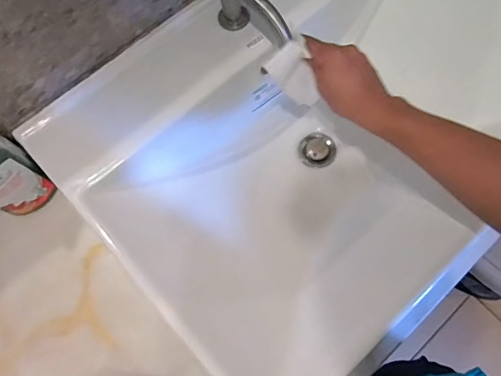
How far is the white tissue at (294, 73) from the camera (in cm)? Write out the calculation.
Edges: (275, 52), (319, 99)
Physical size ≈ 8.0 cm
Size in pixels = √((319 - 275)² + (99 - 52)²) = 64 px
Focal length ≈ 430 px
Distance = focal length · physical size / size in pixels = 430 · 8.0 / 64 = 53.8 cm
